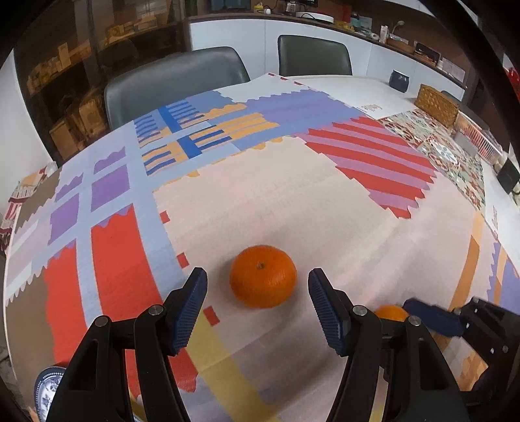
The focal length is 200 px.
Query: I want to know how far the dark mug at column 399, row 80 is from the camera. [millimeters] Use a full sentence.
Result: The estimated depth of the dark mug at column 399, row 80 from the camera is 504 millimeters.
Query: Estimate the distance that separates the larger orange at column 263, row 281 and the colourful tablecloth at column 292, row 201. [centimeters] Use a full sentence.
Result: In the real scene, the larger orange at column 263, row 281 and the colourful tablecloth at column 292, row 201 are separated by 9.5 centimeters, point to point.
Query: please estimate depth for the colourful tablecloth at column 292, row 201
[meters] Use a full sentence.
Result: The camera is separated from the colourful tablecloth at column 292, row 201 by 0.180 meters.
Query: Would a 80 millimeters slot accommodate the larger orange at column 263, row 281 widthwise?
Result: Yes
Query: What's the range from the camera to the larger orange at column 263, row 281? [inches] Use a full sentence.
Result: Measured from the camera, the larger orange at column 263, row 281 is 4.1 inches away.
